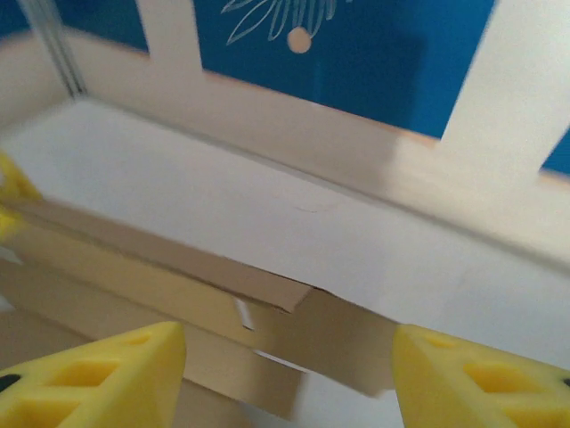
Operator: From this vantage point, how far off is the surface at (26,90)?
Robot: roughly 74.7 cm
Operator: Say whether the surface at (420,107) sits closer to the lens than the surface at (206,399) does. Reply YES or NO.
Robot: NO
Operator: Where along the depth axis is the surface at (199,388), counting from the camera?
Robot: roughly 35.9 cm
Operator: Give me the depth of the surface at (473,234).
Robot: roughly 54.1 cm
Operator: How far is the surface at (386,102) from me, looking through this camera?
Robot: roughly 48.8 cm
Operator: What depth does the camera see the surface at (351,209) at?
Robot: roughly 56.7 cm
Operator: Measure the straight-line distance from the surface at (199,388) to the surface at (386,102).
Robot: roughly 42.9 cm
